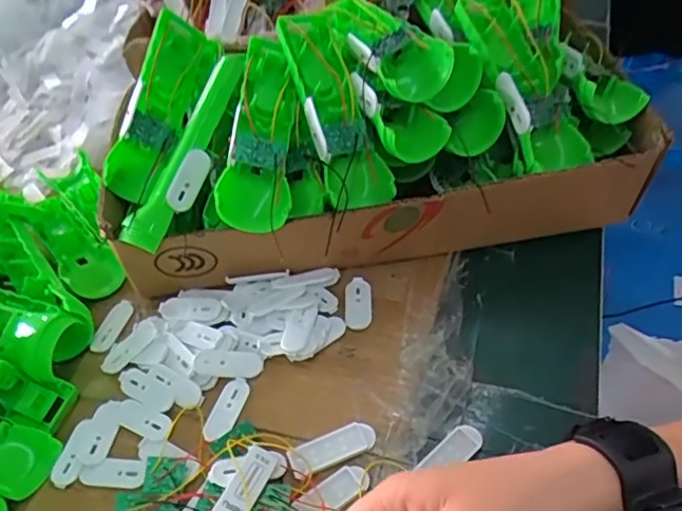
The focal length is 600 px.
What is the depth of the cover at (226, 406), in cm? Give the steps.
Edges: (243, 378), (209, 442)
Real span ≈ 5.1 cm
Apparent span = √((243 − 209)² + (442 − 378)²) = 72 px
Depth = focal length × real span ÷ apparent span = 600 × 5.1 ÷ 72 = 42.5 cm
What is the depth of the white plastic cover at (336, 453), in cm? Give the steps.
Edges: (290, 467), (374, 431)
Real span ≈ 6.1 cm
Apparent span = √((374 − 290)² + (467 − 431)²) = 91 px
Depth = focal length × real span ÷ apparent span = 600 × 6.1 ÷ 91 = 40.2 cm
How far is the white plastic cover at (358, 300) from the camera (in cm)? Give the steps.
Edges: (358, 276), (358, 331)
Real span ≈ 4.3 cm
Apparent span = 331 − 276 = 55 px
Depth = focal length × real span ÷ apparent span = 600 × 4.3 ÷ 55 = 46.9 cm
